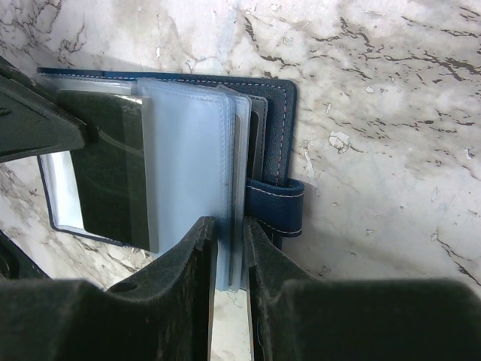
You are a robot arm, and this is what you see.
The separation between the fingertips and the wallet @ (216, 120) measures 1.9 inches.
